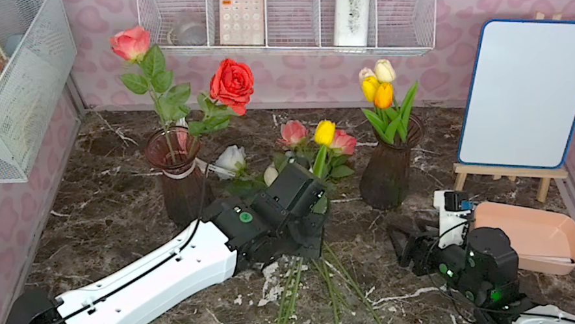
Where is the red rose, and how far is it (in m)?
(232, 82), 0.738 m
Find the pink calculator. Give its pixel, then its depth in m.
(243, 6), 0.954 m
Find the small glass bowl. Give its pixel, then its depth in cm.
(186, 34), 94.0 cm
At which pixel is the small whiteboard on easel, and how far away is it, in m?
(521, 118), 0.961 m
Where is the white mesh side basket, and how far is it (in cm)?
(0, 142), 74.0 cm
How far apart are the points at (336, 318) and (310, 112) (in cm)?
52.4
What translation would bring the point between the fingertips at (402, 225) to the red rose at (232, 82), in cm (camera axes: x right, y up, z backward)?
-29.2, 23.9, 14.3
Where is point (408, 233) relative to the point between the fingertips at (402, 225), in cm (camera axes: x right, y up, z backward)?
-1.0, 0.1, 8.3
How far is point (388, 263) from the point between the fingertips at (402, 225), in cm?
11.7
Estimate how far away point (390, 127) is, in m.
0.869
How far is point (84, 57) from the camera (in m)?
1.158
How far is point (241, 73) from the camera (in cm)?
74.9
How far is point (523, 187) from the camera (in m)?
1.071
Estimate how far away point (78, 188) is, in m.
1.086
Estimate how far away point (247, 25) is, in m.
0.960
